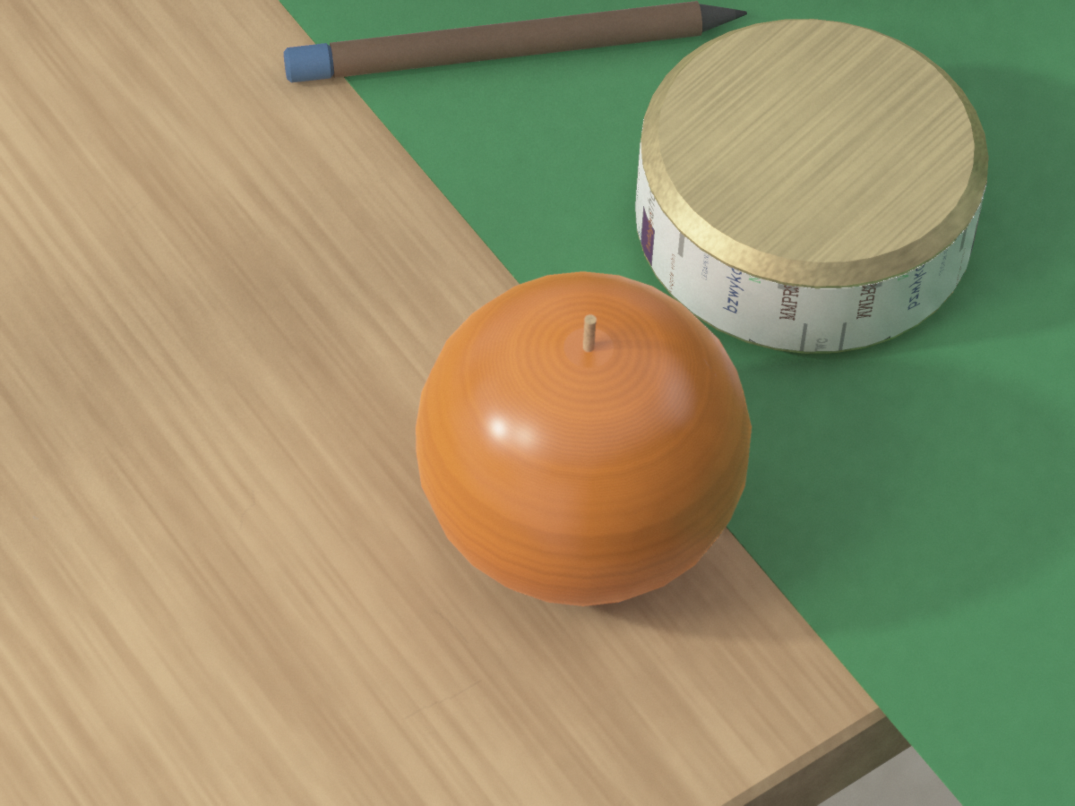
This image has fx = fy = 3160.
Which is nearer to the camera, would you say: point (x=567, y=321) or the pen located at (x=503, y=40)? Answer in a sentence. Looking at point (x=567, y=321) and the pen located at (x=503, y=40), the camera sits closer to point (x=567, y=321).
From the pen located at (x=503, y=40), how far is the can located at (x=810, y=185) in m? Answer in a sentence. Taking depth into account, the pen located at (x=503, y=40) and the can located at (x=810, y=185) are 0.105 meters apart.
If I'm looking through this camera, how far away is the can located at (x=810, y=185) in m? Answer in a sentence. Measured from the camera, the can located at (x=810, y=185) is 0.761 meters away.
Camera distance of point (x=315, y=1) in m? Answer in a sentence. From the viewpoint of this photo, point (x=315, y=1) is 0.839 meters away.
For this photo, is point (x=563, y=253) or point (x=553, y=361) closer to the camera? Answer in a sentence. In the comparison between point (x=563, y=253) and point (x=553, y=361), the closer to the camera is point (x=553, y=361).
